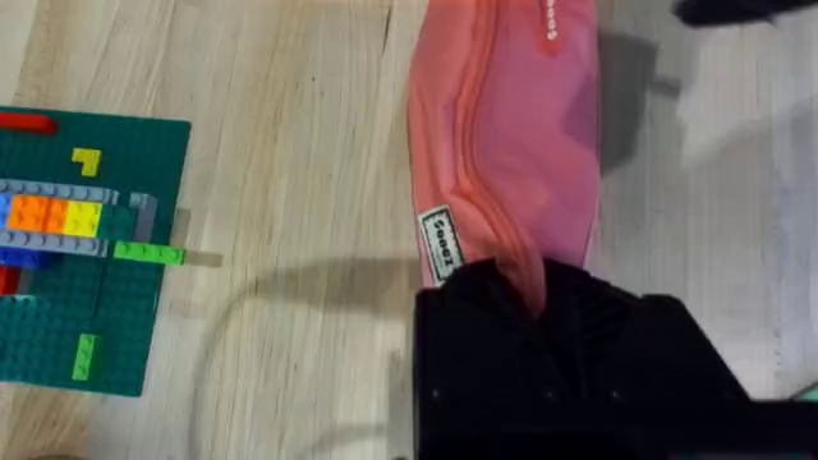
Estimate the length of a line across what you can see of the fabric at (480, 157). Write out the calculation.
Actual size ≈ 8.2 cm
Edges: (412, 157), (597, 157)
Apparent size = 597 - 412 = 185 px
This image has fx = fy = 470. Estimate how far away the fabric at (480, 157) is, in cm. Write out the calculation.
Distance = focal length · actual size / apparent size = 470 · 8.2 / 185 = 20.8 cm
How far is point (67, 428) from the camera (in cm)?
25.8
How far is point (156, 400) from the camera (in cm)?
25.8
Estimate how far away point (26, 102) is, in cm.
29.1
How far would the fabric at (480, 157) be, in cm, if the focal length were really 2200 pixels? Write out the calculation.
Distance = focal length · actual size / apparent size = 2200 · 8.2 / 185 = 97.5 cm
